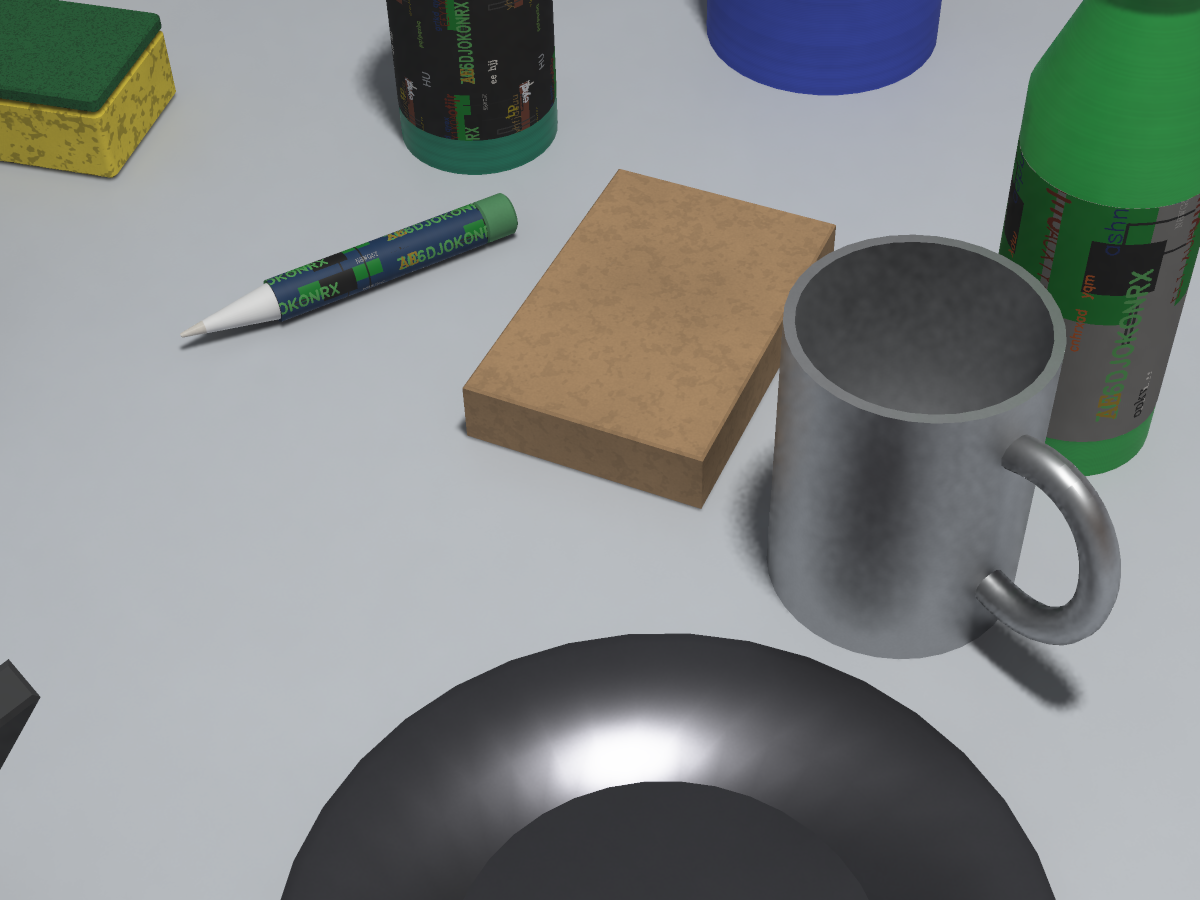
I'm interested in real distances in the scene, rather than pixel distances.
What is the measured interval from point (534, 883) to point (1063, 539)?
0.188m

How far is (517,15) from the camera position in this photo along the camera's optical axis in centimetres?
62.0

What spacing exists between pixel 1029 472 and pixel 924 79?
286mm

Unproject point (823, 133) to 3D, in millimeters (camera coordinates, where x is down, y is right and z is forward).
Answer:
(-115, 81, 673)

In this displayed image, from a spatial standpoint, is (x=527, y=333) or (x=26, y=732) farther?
(x=527, y=333)

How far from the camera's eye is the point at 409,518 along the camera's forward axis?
54.6cm

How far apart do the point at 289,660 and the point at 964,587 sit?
0.185 metres

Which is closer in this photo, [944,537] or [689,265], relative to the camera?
[944,537]

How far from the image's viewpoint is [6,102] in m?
0.649

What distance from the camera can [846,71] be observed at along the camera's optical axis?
0.682m

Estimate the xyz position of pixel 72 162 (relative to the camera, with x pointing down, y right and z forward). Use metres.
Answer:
(-0.103, -0.188, 0.660)

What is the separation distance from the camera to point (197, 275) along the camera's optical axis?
62.5cm

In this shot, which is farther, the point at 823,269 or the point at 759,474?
the point at 759,474

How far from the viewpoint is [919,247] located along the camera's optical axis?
48.9 cm

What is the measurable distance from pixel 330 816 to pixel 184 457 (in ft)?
0.497

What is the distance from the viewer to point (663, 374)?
1.821ft

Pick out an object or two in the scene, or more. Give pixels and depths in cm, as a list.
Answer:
- marker (367, 265): 60.8 cm

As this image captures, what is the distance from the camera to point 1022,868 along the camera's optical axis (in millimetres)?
445
